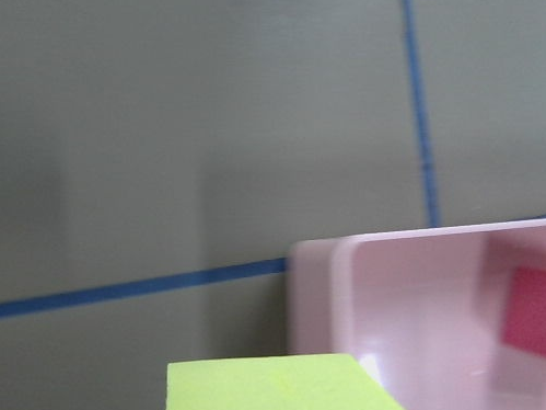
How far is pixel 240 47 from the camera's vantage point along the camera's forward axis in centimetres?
35.4

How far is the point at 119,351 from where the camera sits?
0.325 metres

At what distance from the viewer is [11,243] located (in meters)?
0.308

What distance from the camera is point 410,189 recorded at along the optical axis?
1.281ft

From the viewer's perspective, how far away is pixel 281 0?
1.196 feet

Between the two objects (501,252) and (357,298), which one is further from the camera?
(501,252)

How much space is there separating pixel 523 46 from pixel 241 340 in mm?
326

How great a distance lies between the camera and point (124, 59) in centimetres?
33.0

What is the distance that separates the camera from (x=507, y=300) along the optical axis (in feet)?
1.345

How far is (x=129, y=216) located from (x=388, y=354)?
210 millimetres

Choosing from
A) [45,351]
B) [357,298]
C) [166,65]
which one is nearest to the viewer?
[45,351]

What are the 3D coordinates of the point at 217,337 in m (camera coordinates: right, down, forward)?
(-0.038, 0.089, 0.344)

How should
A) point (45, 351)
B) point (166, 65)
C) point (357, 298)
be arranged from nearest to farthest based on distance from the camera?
point (45, 351) < point (166, 65) < point (357, 298)

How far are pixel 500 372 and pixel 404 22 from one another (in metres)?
0.279

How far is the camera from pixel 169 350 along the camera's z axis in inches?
13.15

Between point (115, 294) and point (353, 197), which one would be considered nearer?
point (115, 294)

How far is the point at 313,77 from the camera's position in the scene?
37.0 centimetres

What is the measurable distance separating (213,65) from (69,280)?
0.563 feet

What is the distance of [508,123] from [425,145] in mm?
79

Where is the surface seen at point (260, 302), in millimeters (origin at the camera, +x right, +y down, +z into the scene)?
(-8, 67, 353)

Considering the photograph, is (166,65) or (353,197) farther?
(353,197)

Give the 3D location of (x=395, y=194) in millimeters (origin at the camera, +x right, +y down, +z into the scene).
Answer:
(91, -8, 387)

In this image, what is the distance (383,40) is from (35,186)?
27.0 cm
